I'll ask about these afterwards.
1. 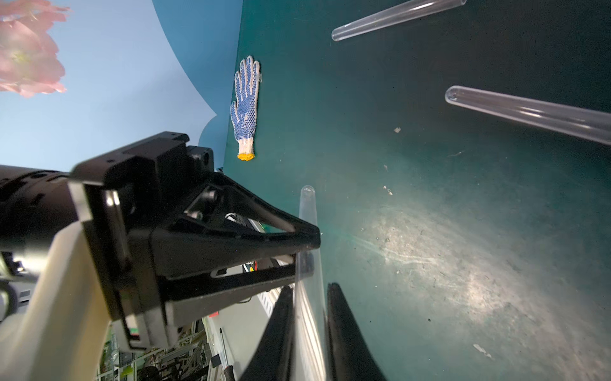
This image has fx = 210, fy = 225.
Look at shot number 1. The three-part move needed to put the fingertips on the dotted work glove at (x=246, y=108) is 14cm to the left, 0cm up and 43cm forward.
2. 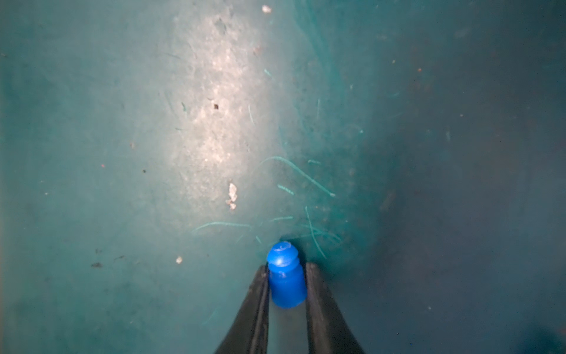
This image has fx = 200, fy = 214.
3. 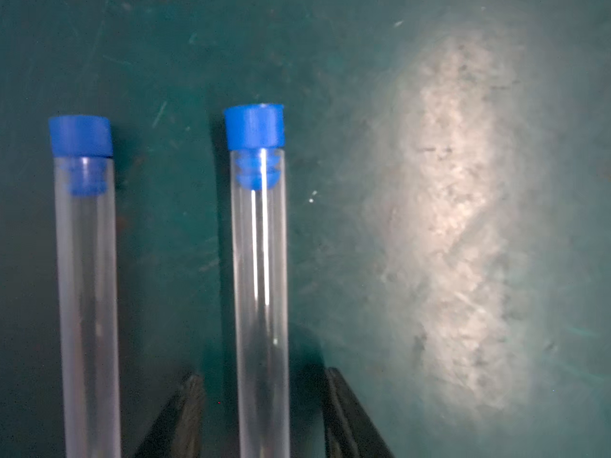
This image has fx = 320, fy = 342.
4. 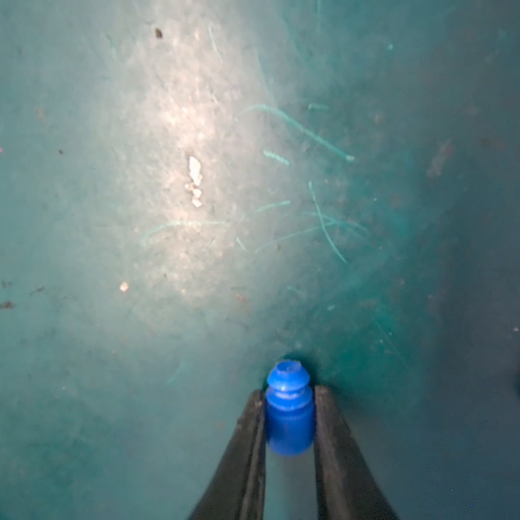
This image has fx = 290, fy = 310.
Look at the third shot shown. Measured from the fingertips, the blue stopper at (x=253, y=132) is 7cm away.
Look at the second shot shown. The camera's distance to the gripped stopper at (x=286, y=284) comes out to 8cm.
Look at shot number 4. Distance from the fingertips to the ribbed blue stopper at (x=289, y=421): 1cm.
